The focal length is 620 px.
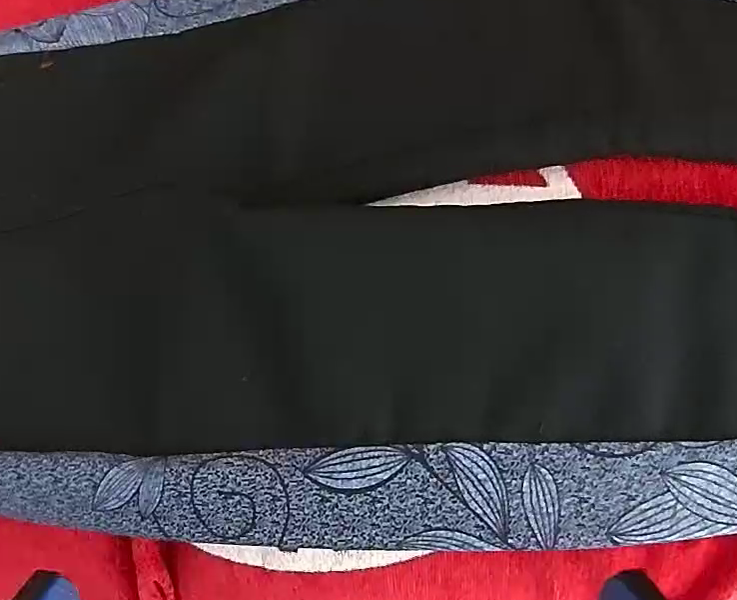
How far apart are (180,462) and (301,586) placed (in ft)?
0.305

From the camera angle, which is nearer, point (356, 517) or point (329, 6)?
point (356, 517)

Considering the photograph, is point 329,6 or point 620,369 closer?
point 620,369

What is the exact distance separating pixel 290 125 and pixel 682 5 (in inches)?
10.42

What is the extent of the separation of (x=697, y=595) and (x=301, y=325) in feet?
0.859

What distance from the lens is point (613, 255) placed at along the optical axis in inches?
11.24

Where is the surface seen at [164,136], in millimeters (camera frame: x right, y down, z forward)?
(-115, -97, 332)

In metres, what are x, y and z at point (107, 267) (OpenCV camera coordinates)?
(-0.138, -0.021, 0.305)

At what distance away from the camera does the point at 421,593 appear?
0.284 metres

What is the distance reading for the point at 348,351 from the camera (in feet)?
0.932

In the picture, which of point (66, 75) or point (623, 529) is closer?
point (623, 529)

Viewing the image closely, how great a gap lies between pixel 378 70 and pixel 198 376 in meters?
0.193

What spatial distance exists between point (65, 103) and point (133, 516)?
0.258 meters

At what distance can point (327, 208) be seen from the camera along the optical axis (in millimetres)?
301

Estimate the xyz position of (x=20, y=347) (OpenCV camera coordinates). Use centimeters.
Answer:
(-19.1, 2.0, 29.8)

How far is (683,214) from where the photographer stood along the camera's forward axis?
29.0 cm

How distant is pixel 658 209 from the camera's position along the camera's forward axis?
293 mm

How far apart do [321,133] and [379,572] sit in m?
0.230

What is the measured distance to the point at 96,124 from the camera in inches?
13.35

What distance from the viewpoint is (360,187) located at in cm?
31.0

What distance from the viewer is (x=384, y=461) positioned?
0.277m
